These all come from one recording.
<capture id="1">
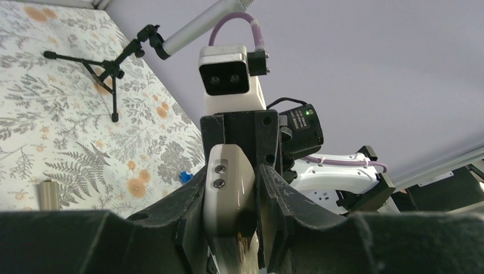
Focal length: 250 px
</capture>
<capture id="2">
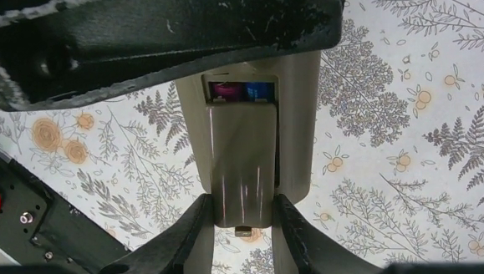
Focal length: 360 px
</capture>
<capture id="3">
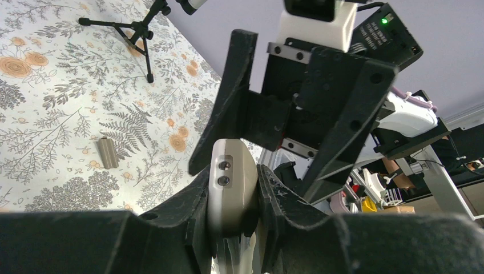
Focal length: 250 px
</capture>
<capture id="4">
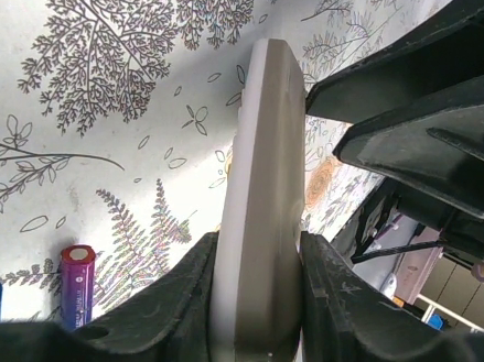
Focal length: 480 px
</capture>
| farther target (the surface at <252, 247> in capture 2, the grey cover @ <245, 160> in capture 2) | surface at <252, 247> in capture 2 |
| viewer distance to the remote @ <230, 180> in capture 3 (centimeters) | 10.2 |
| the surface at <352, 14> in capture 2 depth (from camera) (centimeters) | 32.3 |
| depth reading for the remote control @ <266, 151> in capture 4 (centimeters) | 13.5 |
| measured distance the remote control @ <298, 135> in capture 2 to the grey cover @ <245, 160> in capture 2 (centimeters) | 2.1 |
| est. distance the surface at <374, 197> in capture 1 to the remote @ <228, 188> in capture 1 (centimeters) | 42.2 |
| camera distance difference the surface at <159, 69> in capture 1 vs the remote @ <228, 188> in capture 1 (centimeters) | 72.6 |
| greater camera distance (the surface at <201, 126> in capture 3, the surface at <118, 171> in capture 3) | surface at <201, 126> in capture 3 |
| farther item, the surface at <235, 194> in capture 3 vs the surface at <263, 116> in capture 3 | surface at <263, 116> in capture 3 |
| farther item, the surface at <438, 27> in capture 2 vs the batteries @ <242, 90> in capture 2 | surface at <438, 27> in capture 2 |
